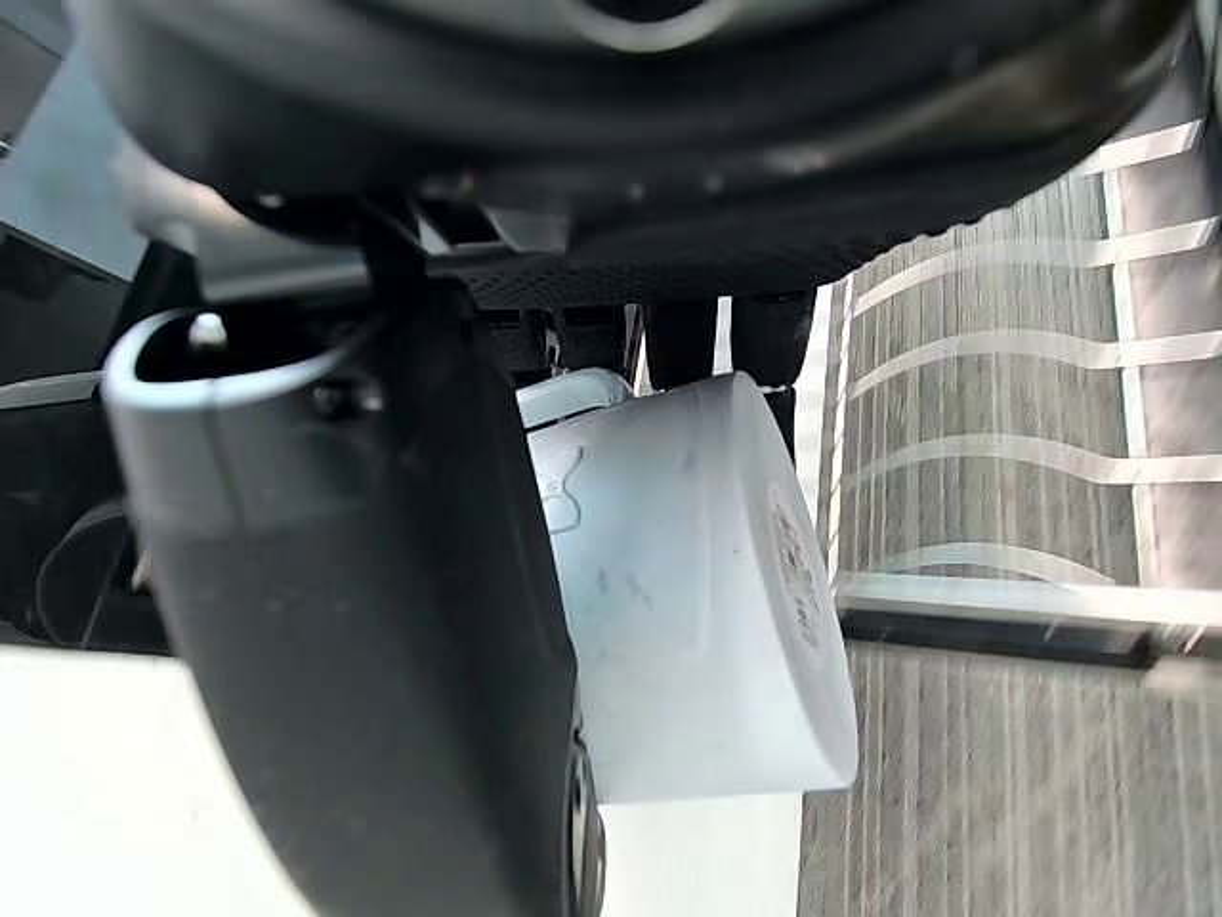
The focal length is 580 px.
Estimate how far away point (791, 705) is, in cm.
9.3
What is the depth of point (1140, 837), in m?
0.48
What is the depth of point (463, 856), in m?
0.06
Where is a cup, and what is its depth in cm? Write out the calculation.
Location: (688, 574)
Endpoints: (655, 391), (733, 795)
Size in pixels = sqrt((733 - 655)^2 + (795 - 391)^2) = 411 px
Real size ≈ 7.2 cm
Distance from the camera = focal length * real size / size in pixels = 580 * 7.2 / 411 = 10.2 cm
